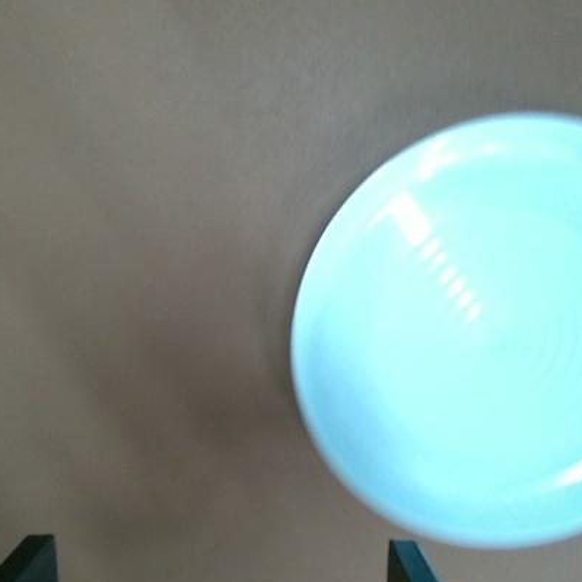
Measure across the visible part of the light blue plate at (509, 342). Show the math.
Actual span ≈ 18.1 cm
Opposite edges: (509, 115), (509, 546)
Apparent span = 546 - 115 = 431 px
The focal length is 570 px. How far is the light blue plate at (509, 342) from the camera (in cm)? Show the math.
Distance = focal length × actual span / apparent span = 570 × 18.1 / 431 = 23.9 cm
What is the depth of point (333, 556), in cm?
26.7
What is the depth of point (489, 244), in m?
0.23
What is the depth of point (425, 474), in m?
0.25
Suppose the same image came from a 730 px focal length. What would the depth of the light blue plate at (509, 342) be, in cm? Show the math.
Distance = focal length × actual span / apparent span = 730 × 18.1 / 431 = 30.7 cm
